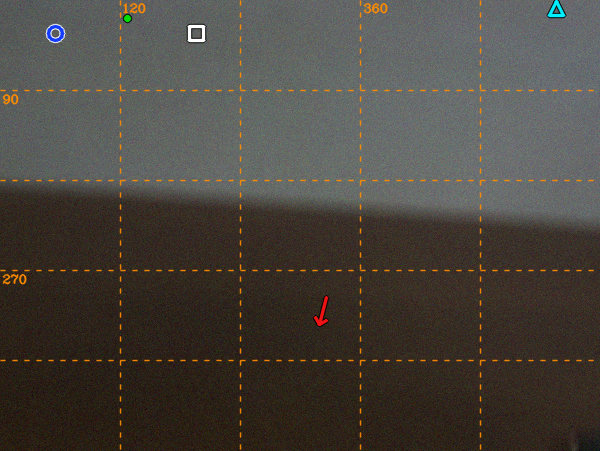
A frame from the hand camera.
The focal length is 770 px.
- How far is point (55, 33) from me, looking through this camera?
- 558 mm.
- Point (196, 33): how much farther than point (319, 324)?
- 91 mm.
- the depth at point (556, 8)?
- 637 mm.
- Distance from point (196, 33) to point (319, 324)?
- 239 mm.
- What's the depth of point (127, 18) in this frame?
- 566 mm.
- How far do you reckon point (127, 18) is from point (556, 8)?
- 316 mm.
